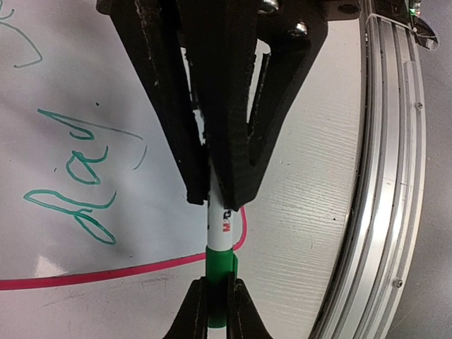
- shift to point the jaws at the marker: left: 0.0 cm / up: 2.0 cm
